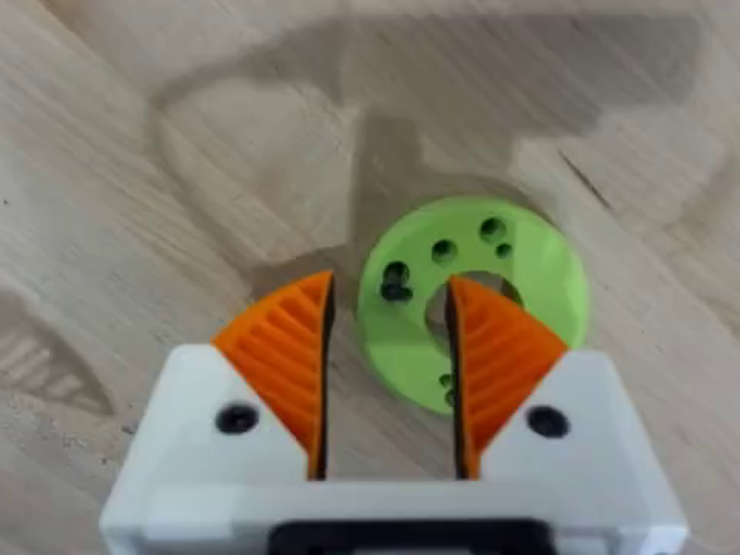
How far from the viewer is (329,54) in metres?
0.205

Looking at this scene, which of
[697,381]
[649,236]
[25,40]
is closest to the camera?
[25,40]

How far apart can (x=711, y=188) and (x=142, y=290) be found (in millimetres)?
233

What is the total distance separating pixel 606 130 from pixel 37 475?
28.8 centimetres

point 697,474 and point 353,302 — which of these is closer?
point 353,302

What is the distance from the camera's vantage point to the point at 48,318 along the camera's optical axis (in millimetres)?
237

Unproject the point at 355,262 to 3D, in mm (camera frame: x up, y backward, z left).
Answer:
(6, -230, 6)

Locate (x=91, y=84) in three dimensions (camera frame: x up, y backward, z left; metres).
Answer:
(0.071, -0.207, 0.102)

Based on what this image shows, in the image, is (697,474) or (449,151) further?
(697,474)

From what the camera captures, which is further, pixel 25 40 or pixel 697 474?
pixel 697 474

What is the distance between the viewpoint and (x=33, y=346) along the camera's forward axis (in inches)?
9.46

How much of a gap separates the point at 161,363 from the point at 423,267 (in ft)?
0.399

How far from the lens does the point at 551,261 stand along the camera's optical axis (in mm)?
209

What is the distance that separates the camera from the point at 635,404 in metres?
0.252

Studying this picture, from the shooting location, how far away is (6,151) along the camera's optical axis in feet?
0.705

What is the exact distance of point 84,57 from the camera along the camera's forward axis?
0.205 m

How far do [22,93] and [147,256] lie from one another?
74mm

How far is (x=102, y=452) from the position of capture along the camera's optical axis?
257 mm

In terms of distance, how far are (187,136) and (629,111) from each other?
0.168 meters

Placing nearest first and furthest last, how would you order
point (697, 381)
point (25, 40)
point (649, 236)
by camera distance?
point (25, 40) < point (649, 236) < point (697, 381)

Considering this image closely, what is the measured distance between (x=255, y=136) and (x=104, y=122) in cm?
5.6

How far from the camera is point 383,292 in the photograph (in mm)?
211

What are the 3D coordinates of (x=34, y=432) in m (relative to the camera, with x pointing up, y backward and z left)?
(-0.069, -0.253, 0.149)
